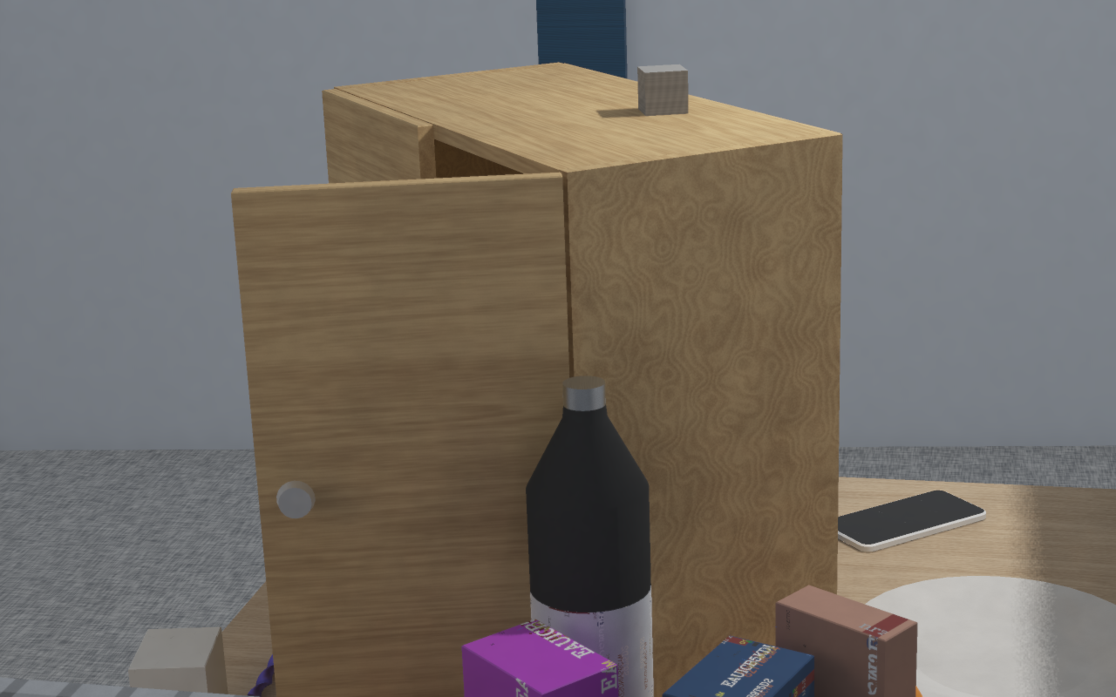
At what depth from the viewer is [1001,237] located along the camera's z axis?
13.756 feet

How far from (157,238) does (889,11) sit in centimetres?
181.1

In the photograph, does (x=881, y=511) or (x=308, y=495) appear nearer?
(x=308, y=495)

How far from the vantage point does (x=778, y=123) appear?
1.434 meters

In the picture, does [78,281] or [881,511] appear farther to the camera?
[78,281]

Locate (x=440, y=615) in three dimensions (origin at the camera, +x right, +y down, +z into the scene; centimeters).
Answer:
(-8.9, 20.2, 136.3)

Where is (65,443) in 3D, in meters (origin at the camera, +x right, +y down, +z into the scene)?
(-1.241, 0.238, 4.544)

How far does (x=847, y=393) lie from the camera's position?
14.229 feet

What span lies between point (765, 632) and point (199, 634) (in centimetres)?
45.5

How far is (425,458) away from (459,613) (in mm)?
128

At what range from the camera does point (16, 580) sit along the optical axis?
3.793 m

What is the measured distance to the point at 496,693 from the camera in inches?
47.20

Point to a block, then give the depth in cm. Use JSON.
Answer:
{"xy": [663, 90], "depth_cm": 148.1}

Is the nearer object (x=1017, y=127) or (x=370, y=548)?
(x=370, y=548)

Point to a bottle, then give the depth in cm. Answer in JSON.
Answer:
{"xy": [593, 538], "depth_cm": 125.1}

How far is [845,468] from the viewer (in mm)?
4243

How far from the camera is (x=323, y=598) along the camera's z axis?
53.23 inches

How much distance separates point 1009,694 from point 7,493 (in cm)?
328.9

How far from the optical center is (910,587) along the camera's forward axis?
1601 millimetres
